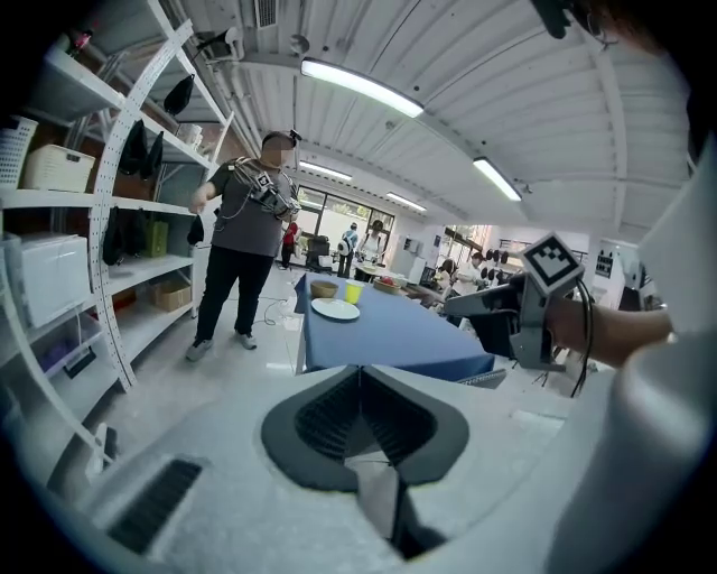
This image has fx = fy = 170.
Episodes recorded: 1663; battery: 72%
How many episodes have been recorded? 1663 episodes have been recorded.
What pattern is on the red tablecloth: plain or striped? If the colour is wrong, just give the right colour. Blue
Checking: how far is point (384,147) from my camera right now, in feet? ~8.0 feet
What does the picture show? A fisheye view of a bright workshop with a blue-covered table holding dishes, a person standing beside white shelves, and other people in the background.
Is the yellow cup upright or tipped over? Upright
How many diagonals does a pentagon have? A pentagon has five diagonals.
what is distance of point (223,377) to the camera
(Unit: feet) ~2.9 feet
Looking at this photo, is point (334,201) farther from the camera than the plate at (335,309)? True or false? true
